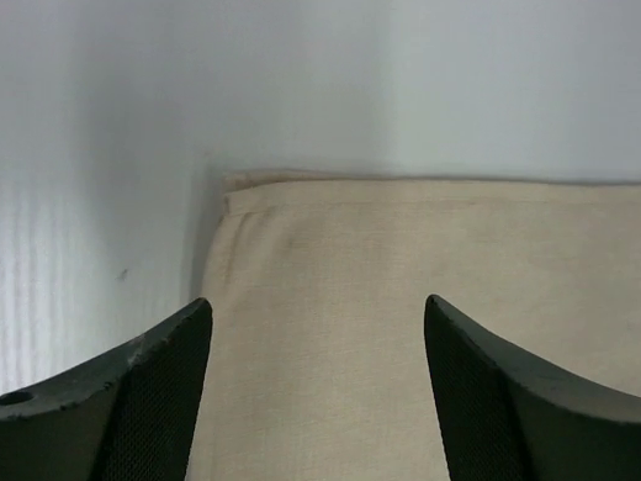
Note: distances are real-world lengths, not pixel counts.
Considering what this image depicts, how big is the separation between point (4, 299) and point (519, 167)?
24.4 centimetres

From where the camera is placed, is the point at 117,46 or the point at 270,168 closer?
the point at 117,46

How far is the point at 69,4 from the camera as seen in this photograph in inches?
6.36

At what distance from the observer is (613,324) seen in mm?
317

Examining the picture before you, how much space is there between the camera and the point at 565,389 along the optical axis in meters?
0.08

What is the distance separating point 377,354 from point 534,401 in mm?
176

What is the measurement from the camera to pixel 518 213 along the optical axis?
263mm

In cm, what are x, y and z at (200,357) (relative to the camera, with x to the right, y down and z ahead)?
(-3.4, 3.3, 13.5)

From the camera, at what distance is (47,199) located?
171 mm

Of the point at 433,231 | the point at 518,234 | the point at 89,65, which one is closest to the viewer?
the point at 89,65

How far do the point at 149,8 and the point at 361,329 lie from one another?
0.539 feet

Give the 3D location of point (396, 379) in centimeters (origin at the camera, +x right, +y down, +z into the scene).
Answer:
(4.0, 7.2, 25.2)

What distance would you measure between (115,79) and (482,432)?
162 mm

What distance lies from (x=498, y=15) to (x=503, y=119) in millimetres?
49

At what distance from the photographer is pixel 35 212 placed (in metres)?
0.17

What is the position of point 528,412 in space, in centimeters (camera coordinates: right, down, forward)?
(3.1, 2.6, 7.2)

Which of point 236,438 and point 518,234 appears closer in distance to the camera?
point 236,438

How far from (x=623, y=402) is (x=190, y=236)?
0.525ft

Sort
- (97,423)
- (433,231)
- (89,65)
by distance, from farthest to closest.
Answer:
(433,231) → (89,65) → (97,423)

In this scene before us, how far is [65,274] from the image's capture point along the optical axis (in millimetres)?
178

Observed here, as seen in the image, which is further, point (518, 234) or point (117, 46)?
point (518, 234)

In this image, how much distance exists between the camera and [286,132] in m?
0.20

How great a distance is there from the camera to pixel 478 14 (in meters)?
0.23
